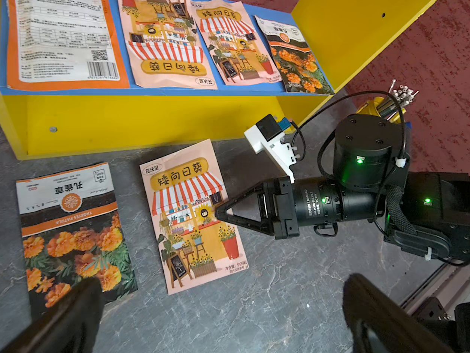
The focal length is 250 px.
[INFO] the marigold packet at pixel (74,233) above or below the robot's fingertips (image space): above
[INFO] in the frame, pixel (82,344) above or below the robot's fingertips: below
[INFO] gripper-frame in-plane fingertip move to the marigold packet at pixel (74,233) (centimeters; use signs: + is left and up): 19.1, -15.6
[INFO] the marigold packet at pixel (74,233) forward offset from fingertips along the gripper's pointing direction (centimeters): 18.3
